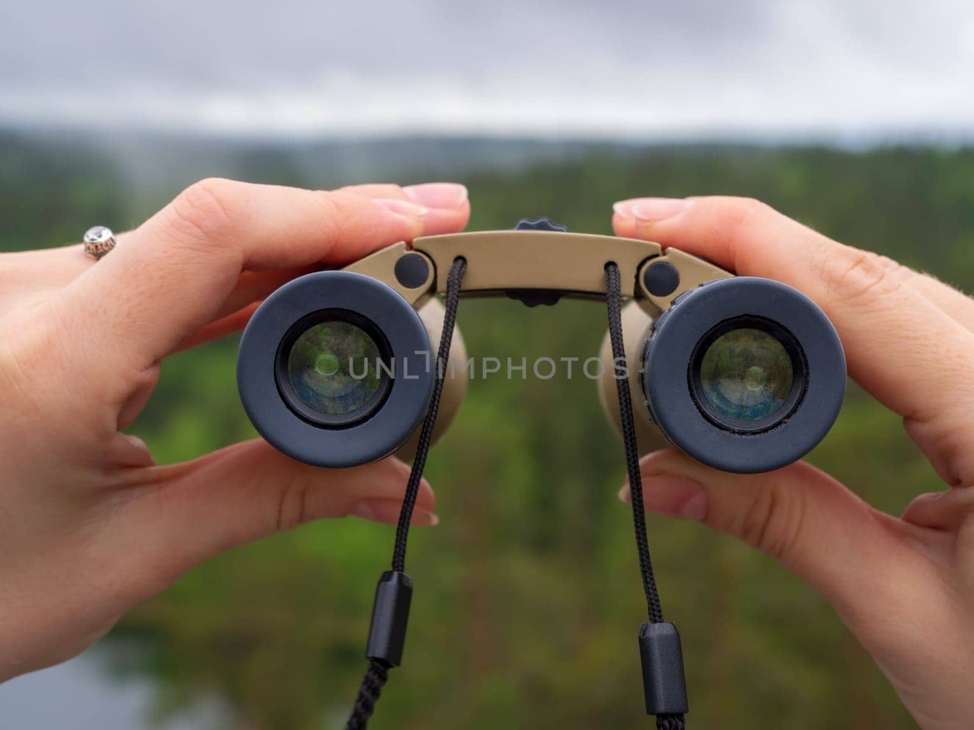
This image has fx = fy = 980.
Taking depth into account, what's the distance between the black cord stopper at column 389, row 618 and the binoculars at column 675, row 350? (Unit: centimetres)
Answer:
6.6
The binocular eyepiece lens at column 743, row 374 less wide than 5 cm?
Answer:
Yes.
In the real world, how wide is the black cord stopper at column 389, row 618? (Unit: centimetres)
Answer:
0.6
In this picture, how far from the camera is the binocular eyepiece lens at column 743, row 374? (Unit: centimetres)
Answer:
17.3
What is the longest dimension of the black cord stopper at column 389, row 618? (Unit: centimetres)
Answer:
1.6
